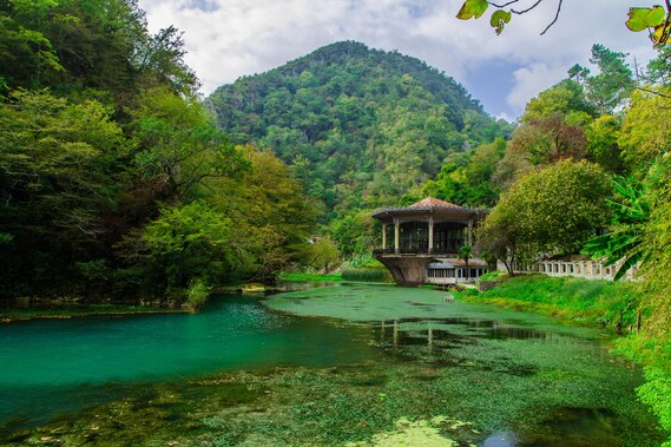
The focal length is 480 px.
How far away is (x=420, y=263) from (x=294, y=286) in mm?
10223

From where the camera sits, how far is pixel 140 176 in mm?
21513

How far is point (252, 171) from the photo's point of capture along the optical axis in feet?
112

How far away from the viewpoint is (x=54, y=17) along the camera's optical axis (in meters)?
20.7

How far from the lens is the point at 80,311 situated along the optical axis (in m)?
18.3

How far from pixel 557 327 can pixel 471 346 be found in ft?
16.1

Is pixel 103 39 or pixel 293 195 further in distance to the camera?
pixel 293 195

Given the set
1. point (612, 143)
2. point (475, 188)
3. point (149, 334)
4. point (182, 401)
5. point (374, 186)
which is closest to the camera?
point (182, 401)

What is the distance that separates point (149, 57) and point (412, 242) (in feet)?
89.5

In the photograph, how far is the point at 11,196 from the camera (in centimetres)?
1772

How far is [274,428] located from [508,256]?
84.8 ft

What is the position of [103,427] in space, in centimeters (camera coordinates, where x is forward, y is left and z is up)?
(601, 288, -253)

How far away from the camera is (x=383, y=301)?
24.5 metres

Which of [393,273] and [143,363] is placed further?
[393,273]

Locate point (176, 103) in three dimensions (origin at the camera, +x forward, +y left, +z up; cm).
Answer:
(2469, 811, 613)

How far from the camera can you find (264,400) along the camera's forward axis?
714cm

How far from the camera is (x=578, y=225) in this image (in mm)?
21549

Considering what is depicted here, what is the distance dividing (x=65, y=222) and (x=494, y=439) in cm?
1766

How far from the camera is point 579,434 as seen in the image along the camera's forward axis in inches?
225

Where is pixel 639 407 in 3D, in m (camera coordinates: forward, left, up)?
(6.75, -4.33, -2.62)

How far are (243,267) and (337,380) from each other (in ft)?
58.0

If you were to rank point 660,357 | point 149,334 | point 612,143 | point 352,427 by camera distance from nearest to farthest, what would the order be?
1. point 352,427
2. point 660,357
3. point 149,334
4. point 612,143

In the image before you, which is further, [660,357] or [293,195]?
[293,195]
